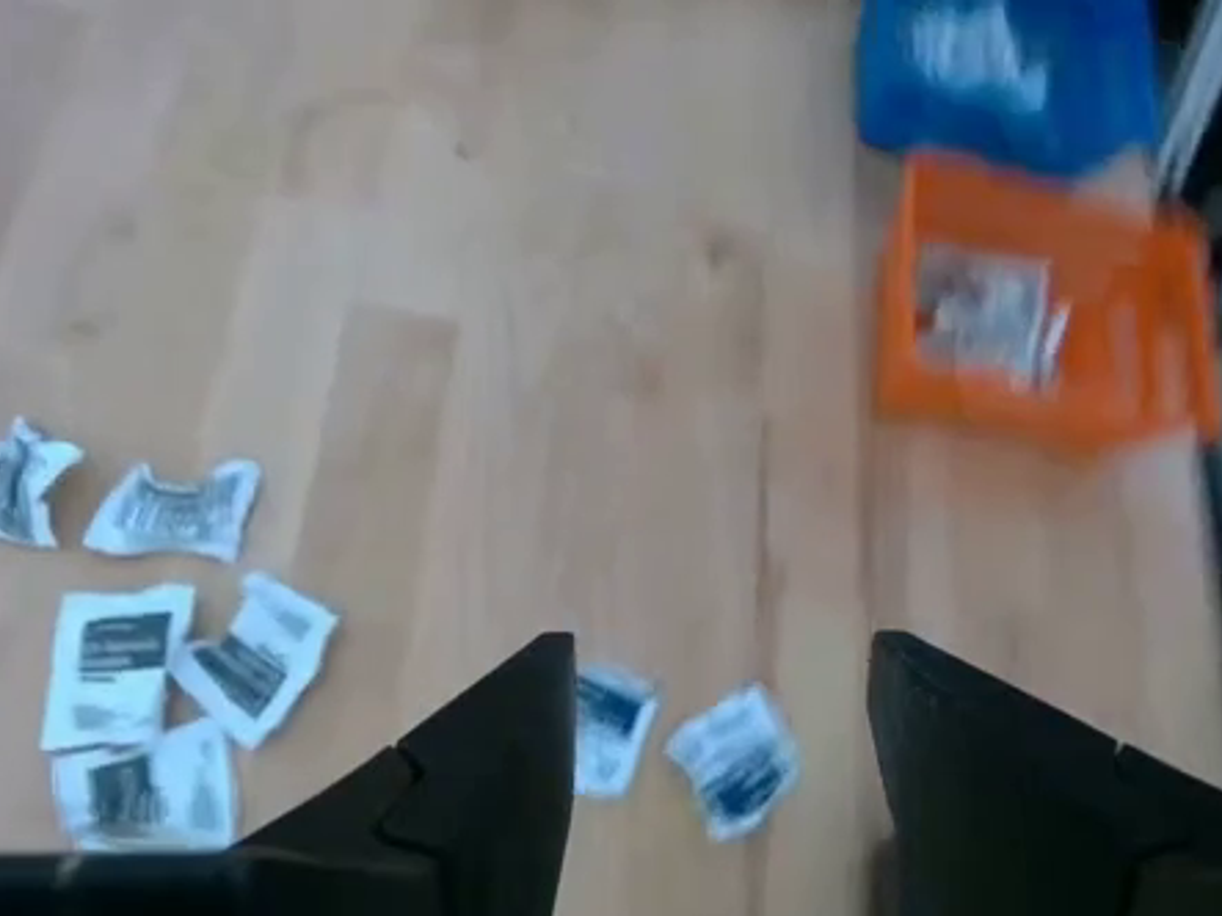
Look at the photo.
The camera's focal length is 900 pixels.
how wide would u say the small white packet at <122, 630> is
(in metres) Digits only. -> 0.040
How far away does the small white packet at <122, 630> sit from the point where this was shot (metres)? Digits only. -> 0.320
